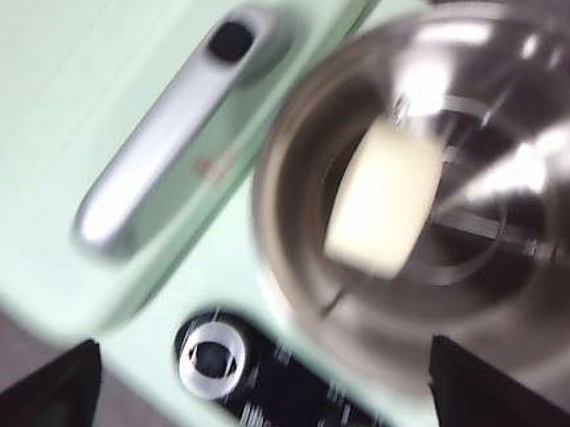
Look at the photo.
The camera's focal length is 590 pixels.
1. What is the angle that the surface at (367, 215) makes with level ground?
24 deg
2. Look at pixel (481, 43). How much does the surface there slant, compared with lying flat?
53 deg
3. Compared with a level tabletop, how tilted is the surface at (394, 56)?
56 deg
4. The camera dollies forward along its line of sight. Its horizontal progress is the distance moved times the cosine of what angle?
86 deg
